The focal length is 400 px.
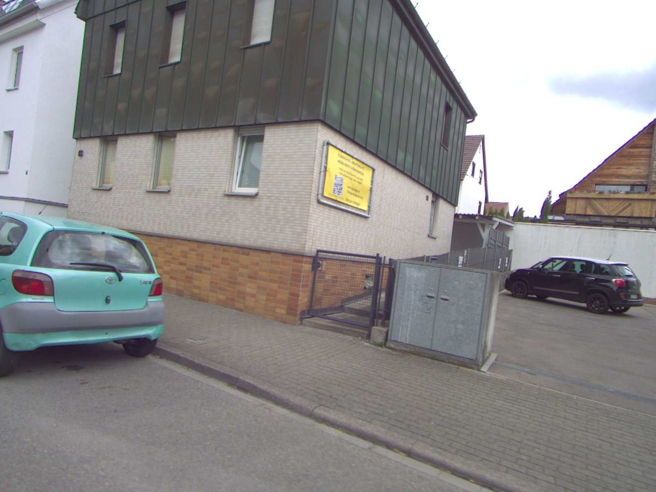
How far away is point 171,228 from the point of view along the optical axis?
29.5ft

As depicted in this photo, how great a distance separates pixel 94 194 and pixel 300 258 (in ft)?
22.5

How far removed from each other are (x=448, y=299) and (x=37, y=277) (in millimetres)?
4794

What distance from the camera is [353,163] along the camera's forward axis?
322 inches

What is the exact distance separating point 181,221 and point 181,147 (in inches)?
61.6

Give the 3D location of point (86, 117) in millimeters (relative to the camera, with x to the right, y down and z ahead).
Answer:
(-6489, -3325, 11101)

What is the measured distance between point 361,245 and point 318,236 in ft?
5.57

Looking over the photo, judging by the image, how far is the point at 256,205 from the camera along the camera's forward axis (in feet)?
25.4

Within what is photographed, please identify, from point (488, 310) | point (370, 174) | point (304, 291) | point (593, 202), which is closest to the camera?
point (488, 310)

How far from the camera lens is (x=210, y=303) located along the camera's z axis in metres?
8.17

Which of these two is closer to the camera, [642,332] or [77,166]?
[642,332]

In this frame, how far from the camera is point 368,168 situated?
28.5ft

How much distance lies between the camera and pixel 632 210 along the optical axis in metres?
23.7

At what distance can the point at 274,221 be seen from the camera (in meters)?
7.49

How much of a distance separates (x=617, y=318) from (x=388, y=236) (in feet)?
25.0

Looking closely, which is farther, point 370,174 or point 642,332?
point 642,332

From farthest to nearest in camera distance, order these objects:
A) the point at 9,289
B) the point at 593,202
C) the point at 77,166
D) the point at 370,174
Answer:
the point at 593,202 → the point at 77,166 → the point at 370,174 → the point at 9,289

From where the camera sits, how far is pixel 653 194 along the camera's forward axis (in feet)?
75.4

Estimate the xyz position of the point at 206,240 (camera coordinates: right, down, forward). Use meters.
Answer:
(-2.50, -0.11, 8.41)

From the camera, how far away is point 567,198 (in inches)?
1054

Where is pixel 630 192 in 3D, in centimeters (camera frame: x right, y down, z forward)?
(1781, -303, 2355)

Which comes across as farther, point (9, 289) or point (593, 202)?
point (593, 202)

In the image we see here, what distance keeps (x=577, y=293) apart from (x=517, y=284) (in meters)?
2.12
